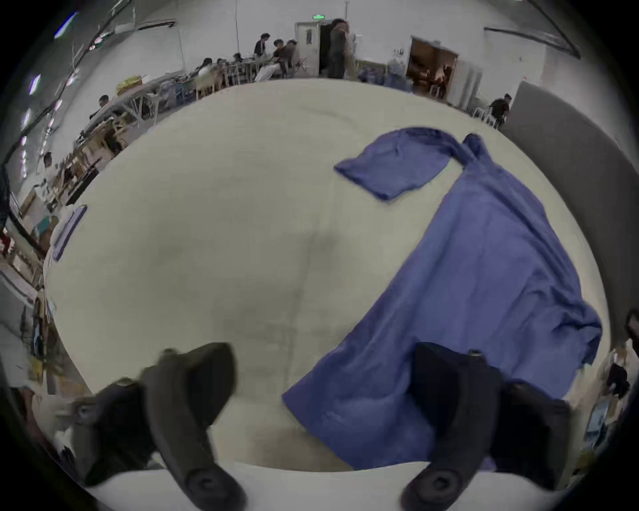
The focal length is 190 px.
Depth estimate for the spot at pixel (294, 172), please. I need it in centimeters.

From the viewpoint of this photo, the spot at pixel (294, 172) is 22.0 centimeters away.

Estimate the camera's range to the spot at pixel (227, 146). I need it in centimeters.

From the lens, the spot at pixel (227, 146) is about 26.7 centimeters away.

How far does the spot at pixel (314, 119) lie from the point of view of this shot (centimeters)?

The spot at pixel (314, 119) is at a depth of 32.9 centimeters.

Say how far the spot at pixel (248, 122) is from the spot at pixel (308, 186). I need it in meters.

The direct distance between the spot at pixel (248, 122) and the spot at pixel (308, 186) works out to 0.286 meters.

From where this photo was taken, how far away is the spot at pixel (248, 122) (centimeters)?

Seen from the camera, the spot at pixel (248, 122) lies at a depth of 33.3 centimeters.

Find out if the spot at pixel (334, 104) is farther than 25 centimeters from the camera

Yes

